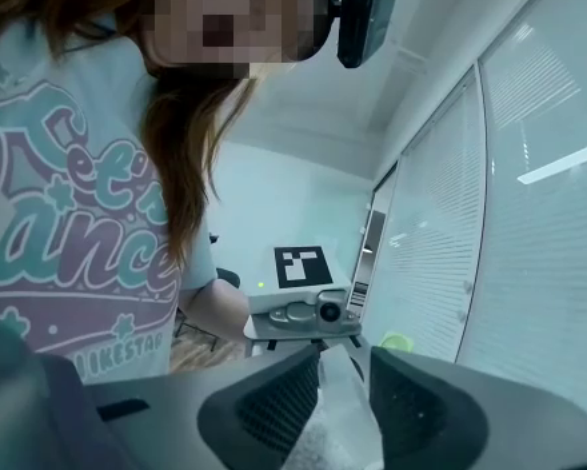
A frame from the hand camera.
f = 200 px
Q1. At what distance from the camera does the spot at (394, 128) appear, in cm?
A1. Approximately 209 centimetres.

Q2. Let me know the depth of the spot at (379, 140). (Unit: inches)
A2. Its depth is about 107 inches.

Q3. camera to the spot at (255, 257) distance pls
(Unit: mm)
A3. Close to 2624 millimetres.

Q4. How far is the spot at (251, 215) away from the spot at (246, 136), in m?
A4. The distance is about 1.22 metres.

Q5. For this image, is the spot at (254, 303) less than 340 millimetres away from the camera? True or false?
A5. True.

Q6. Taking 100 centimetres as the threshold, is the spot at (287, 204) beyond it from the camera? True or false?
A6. True.

